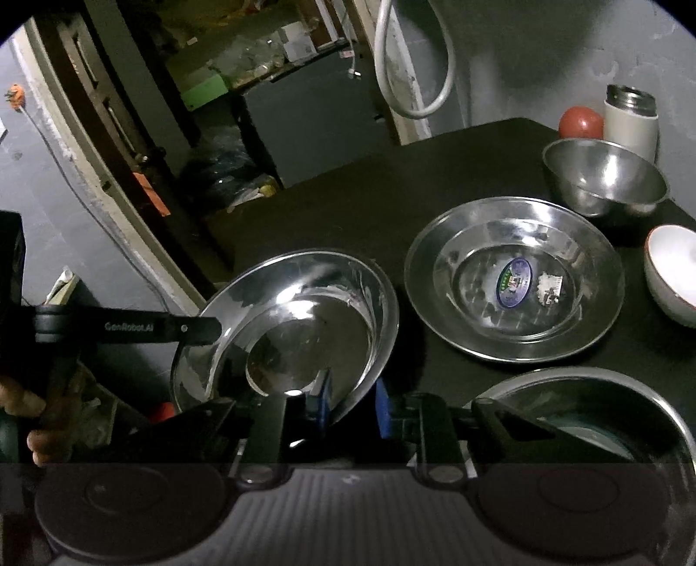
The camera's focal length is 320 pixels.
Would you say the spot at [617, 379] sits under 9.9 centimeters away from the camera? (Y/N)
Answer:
N
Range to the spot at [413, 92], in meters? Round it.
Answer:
I'd estimate 0.63 meters.
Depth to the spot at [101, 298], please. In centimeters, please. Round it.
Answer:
Close to 75 centimeters.
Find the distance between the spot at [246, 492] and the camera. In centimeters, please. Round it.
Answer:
Estimated at 5 centimeters.
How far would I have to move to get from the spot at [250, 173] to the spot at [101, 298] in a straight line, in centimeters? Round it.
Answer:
I'd say 106 centimeters.
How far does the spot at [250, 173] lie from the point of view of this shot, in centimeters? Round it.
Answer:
That's 154 centimeters.
